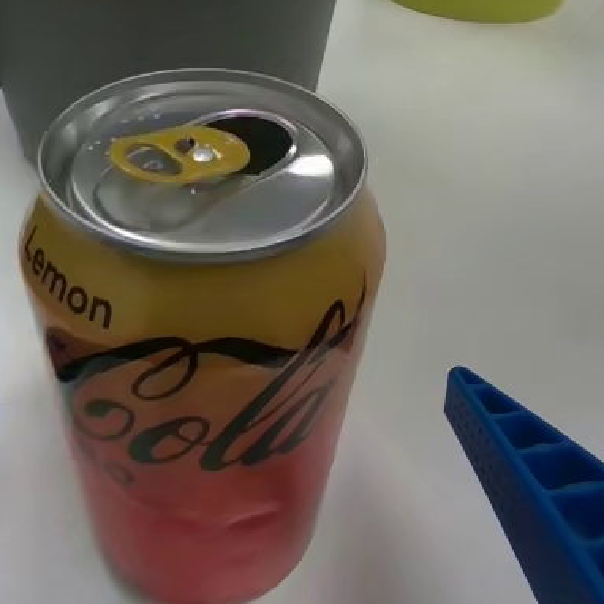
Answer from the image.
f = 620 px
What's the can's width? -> 5.9 centimeters
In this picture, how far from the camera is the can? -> 9.0 centimeters
